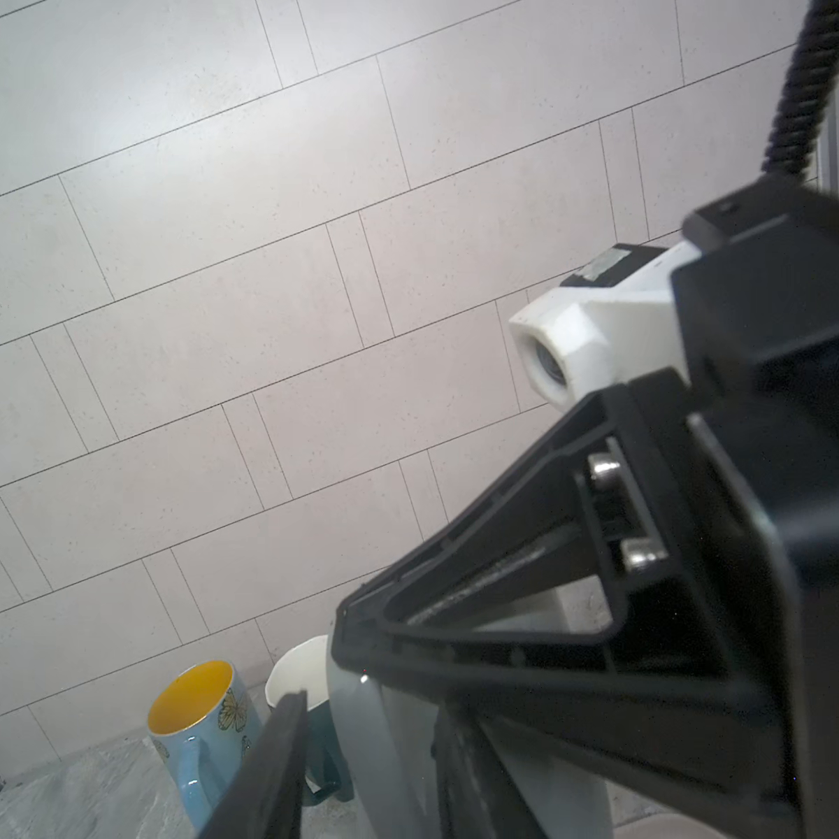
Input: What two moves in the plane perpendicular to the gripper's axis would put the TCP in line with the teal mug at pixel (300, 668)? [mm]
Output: Left: 59 millimeters and down: 282 millimeters.
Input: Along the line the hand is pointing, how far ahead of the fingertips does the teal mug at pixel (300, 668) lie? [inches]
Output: 9.6 inches.
